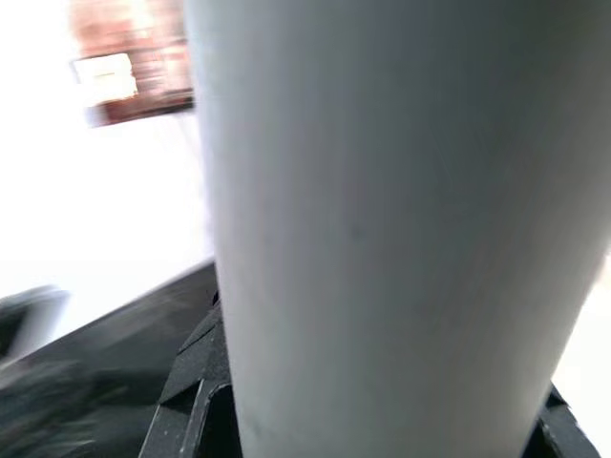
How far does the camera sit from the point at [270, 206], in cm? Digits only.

4.8

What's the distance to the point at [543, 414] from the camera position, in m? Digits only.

0.063

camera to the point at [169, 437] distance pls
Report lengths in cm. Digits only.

5.7

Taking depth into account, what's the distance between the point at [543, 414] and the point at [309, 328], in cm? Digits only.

4.4

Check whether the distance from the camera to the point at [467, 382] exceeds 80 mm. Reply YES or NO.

NO.

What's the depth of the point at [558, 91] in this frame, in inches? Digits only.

1.5

